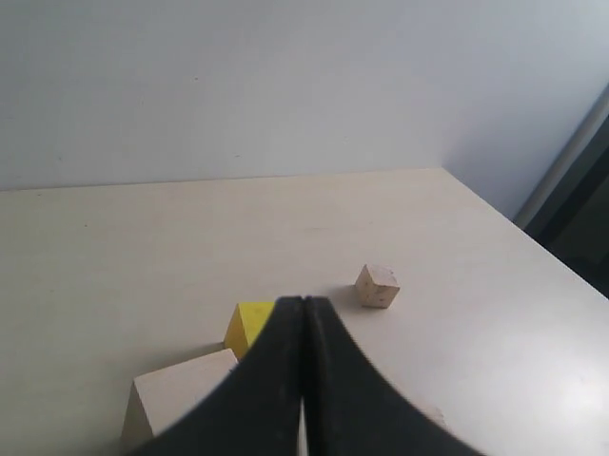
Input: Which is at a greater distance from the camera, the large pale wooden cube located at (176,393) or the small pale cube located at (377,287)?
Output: Of the large pale wooden cube located at (176,393) and the small pale cube located at (377,287), the one farther from the camera is the small pale cube.
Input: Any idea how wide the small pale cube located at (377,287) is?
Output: In reality, the small pale cube located at (377,287) is 0.058 meters wide.
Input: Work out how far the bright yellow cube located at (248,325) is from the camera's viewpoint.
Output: From the viewpoint of this photo, the bright yellow cube located at (248,325) is 0.440 meters away.
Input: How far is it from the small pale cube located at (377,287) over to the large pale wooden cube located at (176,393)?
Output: The real-world distance between the small pale cube located at (377,287) and the large pale wooden cube located at (176,393) is approximately 0.313 meters.
